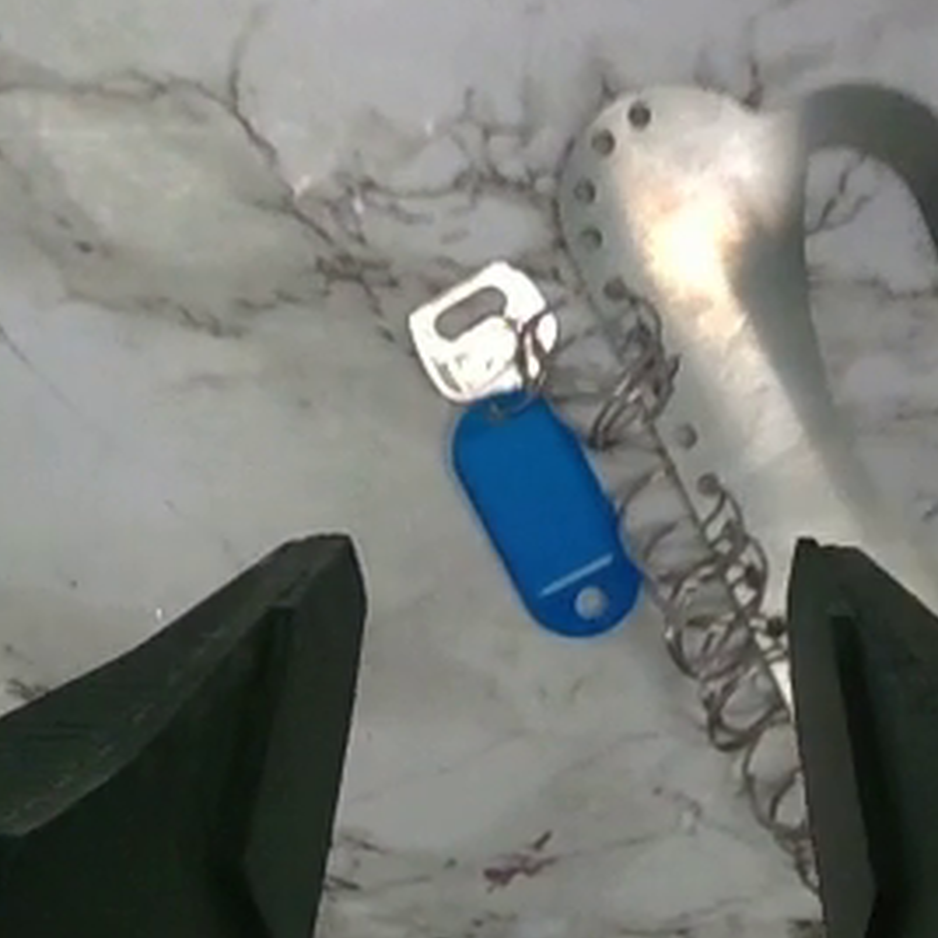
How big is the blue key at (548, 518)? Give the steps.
Actual span ≈ 4.7 cm
Edges: (489, 400), (604, 628)
Span in pixels = √((604 − 489)² + (628 − 400)²) = 255 px
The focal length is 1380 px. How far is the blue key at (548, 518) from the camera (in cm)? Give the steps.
Depth = focal length × actual span / span in pixels = 1380 × 4.7 / 255 = 25.4 cm
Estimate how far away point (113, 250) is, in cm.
23.9
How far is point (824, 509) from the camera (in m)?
0.263
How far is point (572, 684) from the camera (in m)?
0.256
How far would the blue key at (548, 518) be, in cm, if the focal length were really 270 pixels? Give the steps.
Depth = focal length × actual span / span in pixels = 270 × 4.7 / 255 = 5.0 cm
